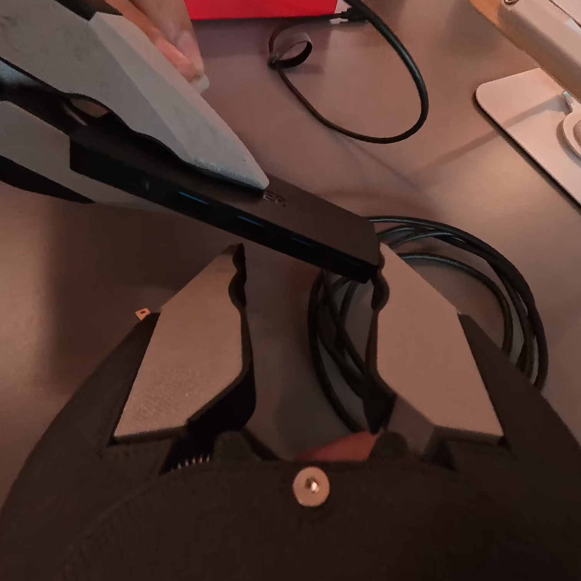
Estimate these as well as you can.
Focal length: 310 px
From where the picture was taken, the spot at pixel (195, 411) is about 2.7 in away.
Relative to the camera, the spot at pixel (317, 198) sits at a depth of 5.0 in.
Measured from the camera, the spot at pixel (312, 154) is 9.3 in away.
The spot at pixel (349, 196) sits 8.9 in from the camera.
Straight-line distance, the spot at pixel (349, 196) to the spot at pixel (312, 154): 1.8 in.
